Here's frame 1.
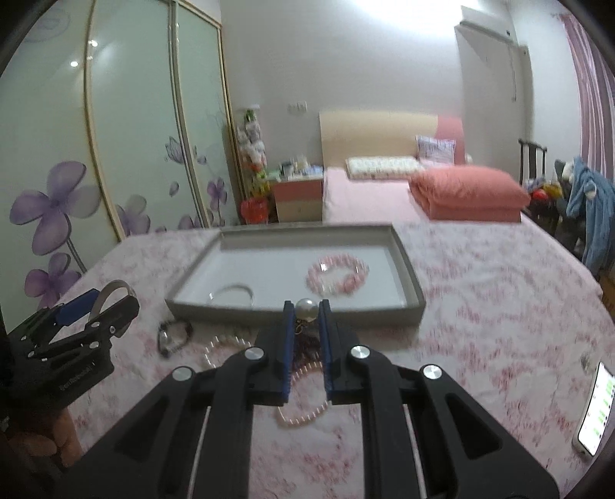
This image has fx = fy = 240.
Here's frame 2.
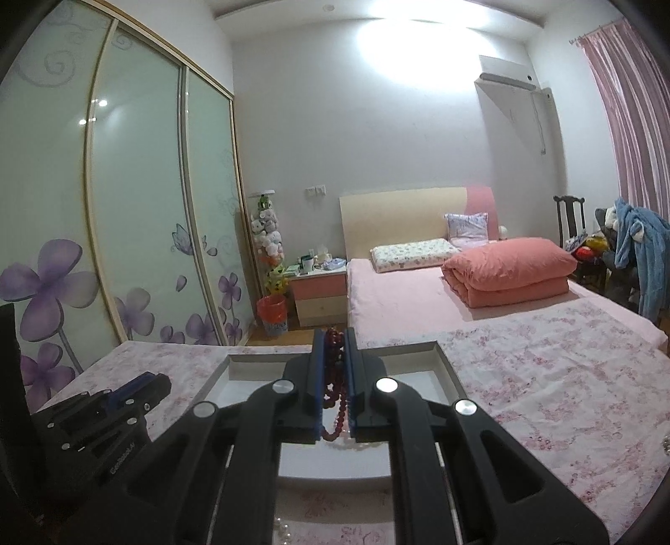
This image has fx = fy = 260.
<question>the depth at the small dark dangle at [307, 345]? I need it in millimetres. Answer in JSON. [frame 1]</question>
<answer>{"result_mm": 241}</answer>
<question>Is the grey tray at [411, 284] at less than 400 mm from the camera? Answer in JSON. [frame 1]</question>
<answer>{"result": true}</answer>
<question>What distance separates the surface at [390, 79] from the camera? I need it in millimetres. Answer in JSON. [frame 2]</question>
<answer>{"result_mm": 1927}</answer>
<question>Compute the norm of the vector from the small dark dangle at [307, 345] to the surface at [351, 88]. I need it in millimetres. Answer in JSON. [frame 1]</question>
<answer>{"result_mm": 2347}</answer>
